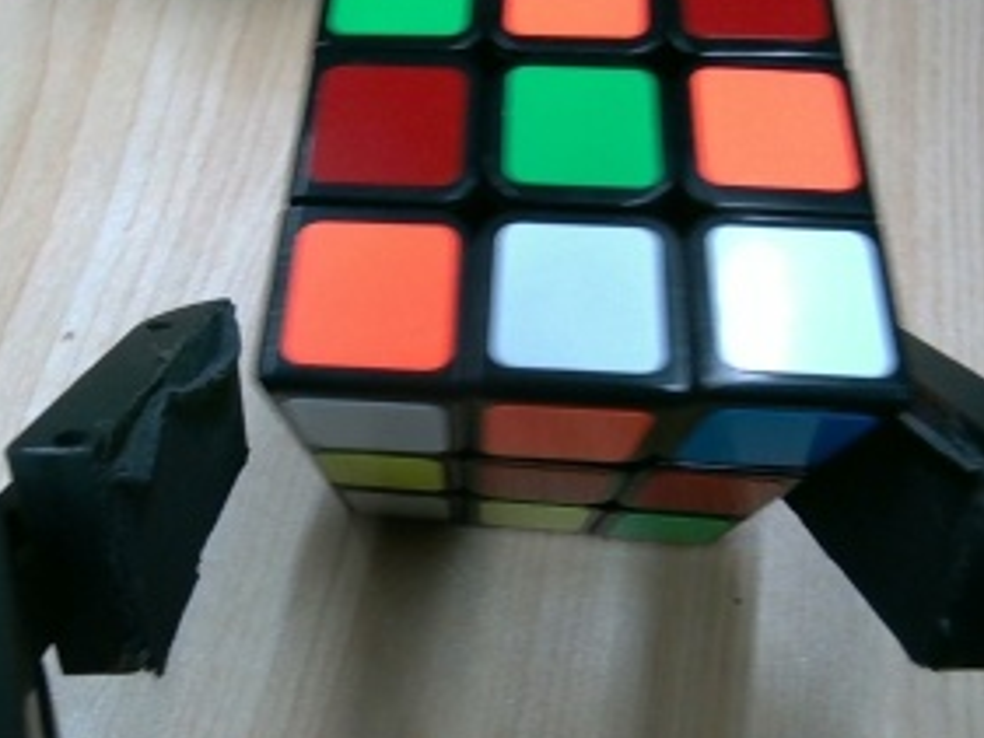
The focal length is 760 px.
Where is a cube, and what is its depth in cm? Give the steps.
Position in the image: (576, 120)
Edges: (278, 246), (880, 246)
Apparent size = 880 - 278 = 602 px
Actual size ~ 5.0 cm
Depth = focal length * actual size / apparent size = 760 * 5.0 / 602 = 6.3 cm
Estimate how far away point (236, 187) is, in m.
0.140
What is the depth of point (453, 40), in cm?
7.1
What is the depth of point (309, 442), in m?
0.073
